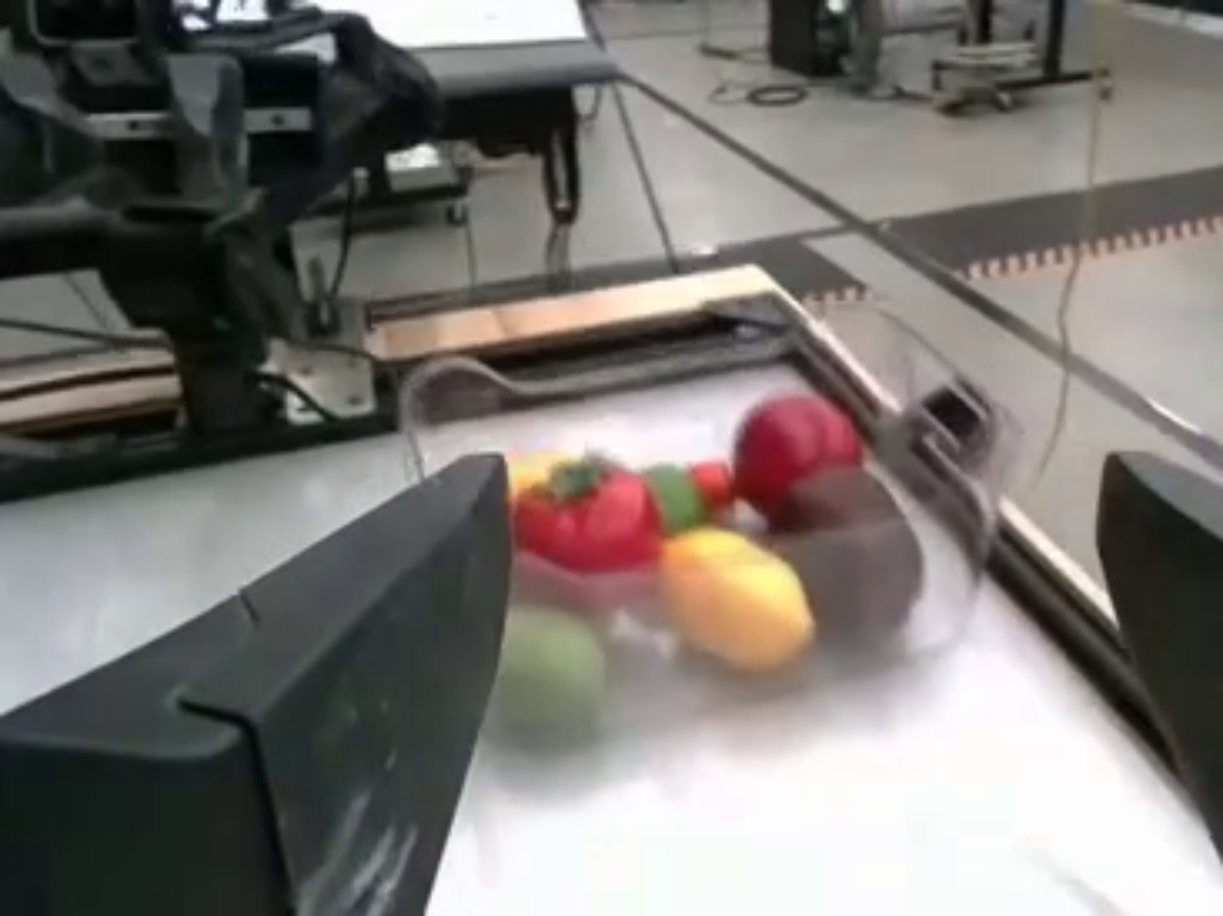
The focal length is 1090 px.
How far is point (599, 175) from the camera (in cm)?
375.4
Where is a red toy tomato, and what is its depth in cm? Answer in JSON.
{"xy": [800, 442], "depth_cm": 54.5}
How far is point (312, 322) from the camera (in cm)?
74.8
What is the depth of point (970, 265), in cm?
297.9
